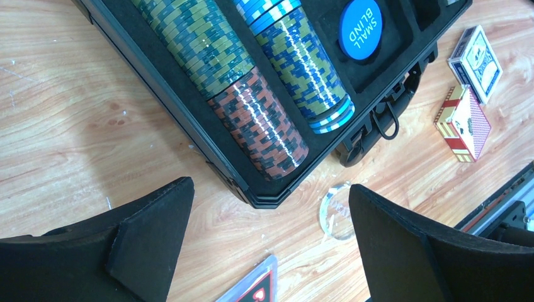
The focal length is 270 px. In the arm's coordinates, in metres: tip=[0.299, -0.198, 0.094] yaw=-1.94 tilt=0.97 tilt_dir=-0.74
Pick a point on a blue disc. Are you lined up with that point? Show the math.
Blue disc: pixel (360, 26)
Where the gripper would land if lowered straight down: (247, 181)
Error right in the picture: about 0.103 m
Error up in the picture: about 0.128 m
Picture right, in the arm's axes = (cos(yaw), sin(yaw)) = (cos(-1.94), sin(-1.94)) = (-0.361, -0.933)
Picture up, in the arm's axes = (-sin(yaw), cos(yaw)) = (0.933, -0.361)
Move = error right * picture right + error up * picture up = 0.103 * (-0.361, -0.933) + 0.128 * (0.933, -0.361) = (0.082, -0.142) m
New position = tip + move = (0.299, -0.198) + (0.082, -0.142) = (0.381, -0.340) m
Distance to move = sqrt(0.082^2 + (-0.142)^2) = 0.164 m
Lined up (within 0.02 m)? 0.164 >= 0.02, so no
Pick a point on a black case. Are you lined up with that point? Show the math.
Black case: pixel (154, 65)
Where the gripper would land if lowered straight down: (247, 181)
Error right in the picture: about -0.059 m
Error up in the picture: about 0.065 m
Picture right, in the arm's axes = (cos(yaw), sin(yaw)) = (cos(-1.94), sin(-1.94)) = (-0.361, -0.933)
Picture up, in the arm's axes = (-sin(yaw), cos(yaw)) = (0.933, -0.361)
Move = error right * picture right + error up * picture up = -0.059 * (-0.361, -0.933) + 0.065 * (0.933, -0.361) = (0.082, 0.032) m
New position = tip + move = (0.299, -0.198) + (0.082, 0.032) = (0.381, -0.166) m
Distance to move = sqrt(0.082^2 + 0.032^2) = 0.088 m
Lined up (within 0.02 m)? 0.088 >= 0.02, so no
